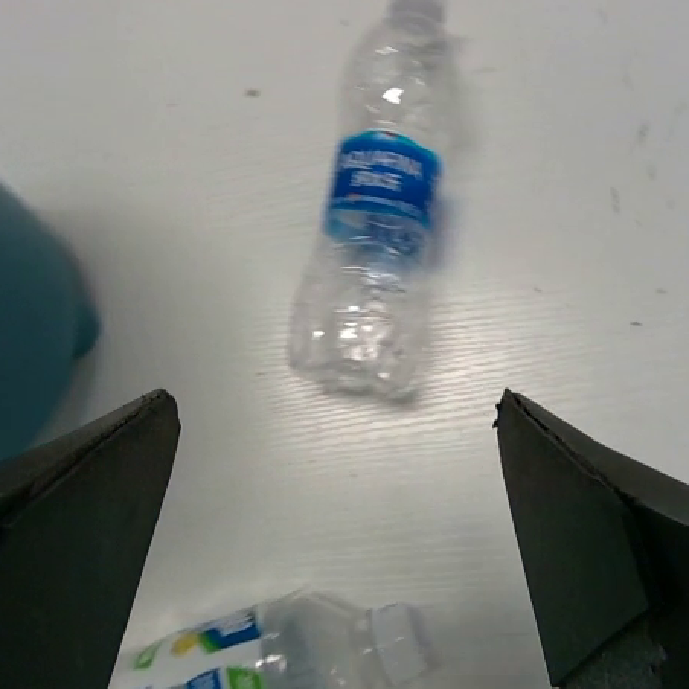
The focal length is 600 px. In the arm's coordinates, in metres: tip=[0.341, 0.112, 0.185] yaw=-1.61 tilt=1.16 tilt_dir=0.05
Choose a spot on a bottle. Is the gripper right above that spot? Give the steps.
Bottle: at (358, 317)
Spot straight below the gripper: (414, 458)
Error right in the image ≈ -0.029 m
Error up in the image ≈ 0.077 m
Image right, in the arm's axes = (cos(yaw), sin(yaw)) = (cos(-1.61), sin(-1.61)) = (-0.039, -0.999)
Image up, in the arm's axes = (-sin(yaw), cos(yaw)) = (0.999, -0.039)
Move = error right × image right + error up × image up = -0.029 × (-0.039, -0.999) + 0.077 × (0.999, -0.039) = (0.078, 0.026) m
Goal = tip + move = (0.341, 0.112) + (0.078, 0.026) = (0.419, 0.138) m
Distance to move = √(0.078² + 0.026²) = 0.082 m
Lined up (within 0.02 m)? 0.082 ≥ 0.02, so no
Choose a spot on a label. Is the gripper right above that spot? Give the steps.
Label: at (386, 176)
Spot straight below the gripper: (414, 458)
Error right in the image ≈ -0.004 m
Error up in the image ≈ 0.127 m
Image right, in the arm's axes = (cos(yaw), sin(yaw)) = (cos(-1.61), sin(-1.61)) = (-0.039, -0.999)
Image up, in the arm's axes = (-sin(yaw), cos(yaw)) = (0.999, -0.039)
Move = error right × image right + error up × image up = -0.004 × (-0.039, -0.999) + 0.127 × (0.999, -0.039) = (0.127, -0.001) m
Goal = tip + move = (0.341, 0.112) + (0.127, -0.001) = (0.468, 0.111) m
Distance to move = √(0.127² + (-0.001)²) = 0.127 m
Lined up (within 0.02 m)? 0.127 ≥ 0.02, so no
